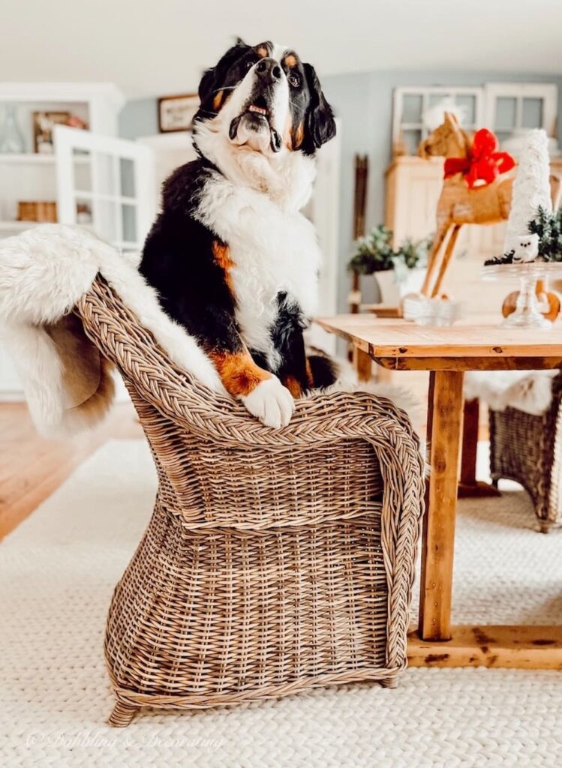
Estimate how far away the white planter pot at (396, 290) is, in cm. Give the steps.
Edge pixels: (374, 277), (425, 277)
Physical span: about 21.0 cm
Apparent span = 425 - 374 = 51 px
Focal length: about 570 px
Depth = focal length * physical span / apparent span = 570 * 21.0 / 51 = 234.7 cm
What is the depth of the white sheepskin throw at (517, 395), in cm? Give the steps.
Edge pixels: (463, 392), (551, 392)
Physical span: about 27.9 cm
Apparent span = 551 - 463 = 88 px
Depth = focal length * physical span / apparent span = 570 * 27.9 / 88 = 180.7 cm
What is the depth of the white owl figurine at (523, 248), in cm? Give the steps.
Edge pixels: (526, 234), (526, 263)
Physical span: about 6.5 cm
Apparent span = 263 - 234 = 29 px
Depth = focal length * physical span / apparent span = 570 * 6.5 / 29 = 127.8 cm
